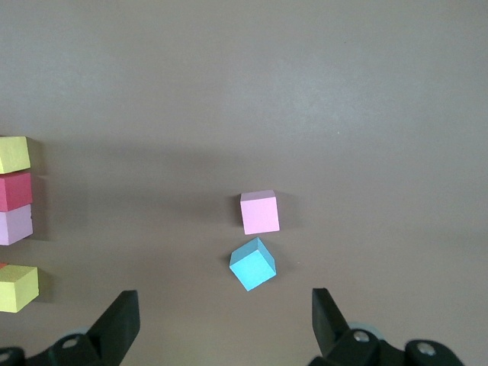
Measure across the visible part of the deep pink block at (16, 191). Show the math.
Actual span ≈ 6.5 cm
Opposite edges: (16, 172), (16, 208)
Span in the image = 208 - 172 = 36 px
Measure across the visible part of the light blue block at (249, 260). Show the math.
Actual span ≈ 7.3 cm
Opposite edges: (241, 247), (263, 281)
Span in the image = √((263 - 241)² + (281 - 247)²) = 40 px
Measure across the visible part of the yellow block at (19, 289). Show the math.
Actual span ≈ 8.4 cm
Opposite edges: (19, 266), (19, 310)
Span in the image = 310 - 266 = 44 px
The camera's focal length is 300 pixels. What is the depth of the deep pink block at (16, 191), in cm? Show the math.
Depth = focal length × actual span / span in the image = 300 × 6.5 / 36 = 54.2 cm
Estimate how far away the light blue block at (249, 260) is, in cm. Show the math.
Depth = focal length × actual span / span in the image = 300 × 7.3 / 40 = 54.8 cm
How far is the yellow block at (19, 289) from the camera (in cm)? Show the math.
Depth = focal length × actual span / span in the image = 300 × 8.4 / 44 = 57.3 cm
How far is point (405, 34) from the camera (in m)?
0.488
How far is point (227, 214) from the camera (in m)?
0.562
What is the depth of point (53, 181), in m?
0.557
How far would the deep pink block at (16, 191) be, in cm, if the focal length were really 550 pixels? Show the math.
Depth = focal length × actual span / span in the image = 550 × 6.5 / 36 = 99.3 cm
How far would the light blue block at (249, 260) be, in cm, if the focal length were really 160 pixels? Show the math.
Depth = focal length × actual span / span in the image = 160 × 7.3 / 40 = 29.2 cm
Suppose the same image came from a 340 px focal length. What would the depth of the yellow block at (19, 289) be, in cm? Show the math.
Depth = focal length × actual span / span in the image = 340 × 8.4 / 44 = 64.9 cm
